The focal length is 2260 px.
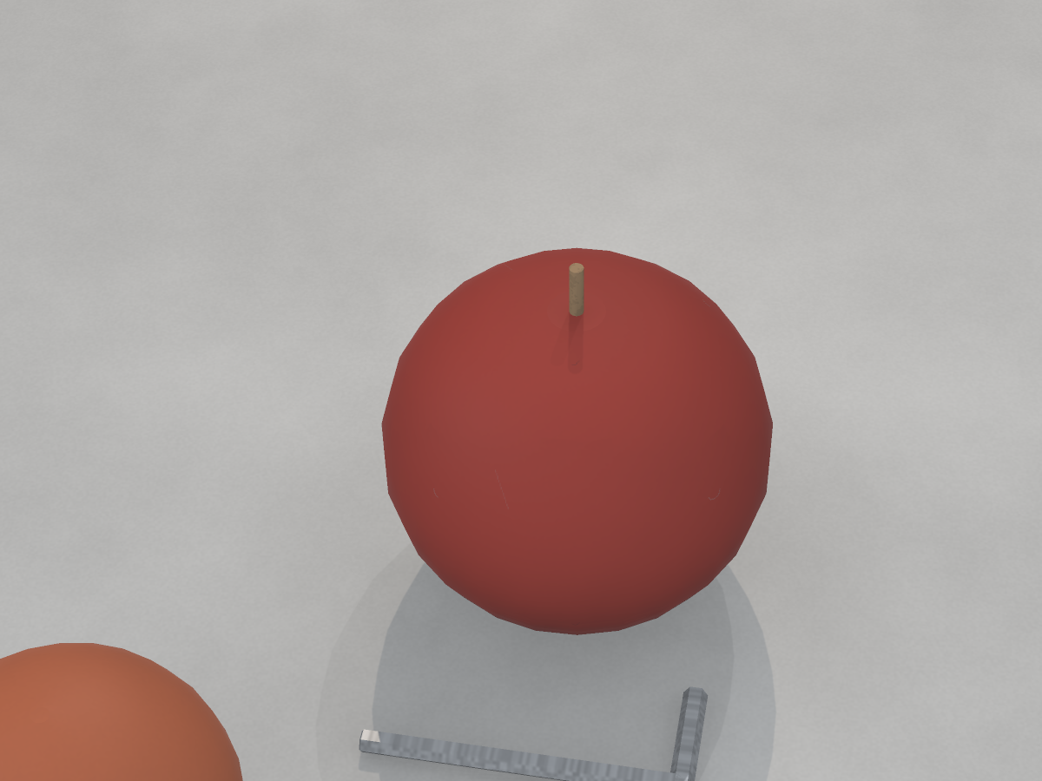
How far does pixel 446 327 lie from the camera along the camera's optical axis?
39.9 centimetres

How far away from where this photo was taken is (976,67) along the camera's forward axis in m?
0.542

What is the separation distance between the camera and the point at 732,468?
39.2cm

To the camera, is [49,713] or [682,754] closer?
[49,713]

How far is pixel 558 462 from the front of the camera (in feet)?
1.249

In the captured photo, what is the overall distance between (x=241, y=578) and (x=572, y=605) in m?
0.076

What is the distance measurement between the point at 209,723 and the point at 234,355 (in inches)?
5.20

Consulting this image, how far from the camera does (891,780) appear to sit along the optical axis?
0.402m

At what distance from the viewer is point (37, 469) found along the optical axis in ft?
1.500

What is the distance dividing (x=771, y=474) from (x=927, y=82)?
132 millimetres

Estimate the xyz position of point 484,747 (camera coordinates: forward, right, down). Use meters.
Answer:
(0.403, -0.006, 0.064)

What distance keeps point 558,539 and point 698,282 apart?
0.122 meters

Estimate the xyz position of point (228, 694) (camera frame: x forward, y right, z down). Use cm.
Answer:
(41.7, -5.4, 5.6)

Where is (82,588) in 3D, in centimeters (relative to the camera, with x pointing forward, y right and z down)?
(43.6, -8.4, 3.8)

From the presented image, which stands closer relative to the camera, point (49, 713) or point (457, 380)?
point (49, 713)

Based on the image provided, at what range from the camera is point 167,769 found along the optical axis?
1.139 feet

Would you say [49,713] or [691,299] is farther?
[691,299]

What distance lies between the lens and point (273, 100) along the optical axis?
53.8 cm

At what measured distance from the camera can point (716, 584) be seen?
0.433 m

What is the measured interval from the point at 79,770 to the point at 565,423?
9.9 cm

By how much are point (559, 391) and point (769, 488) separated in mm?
82
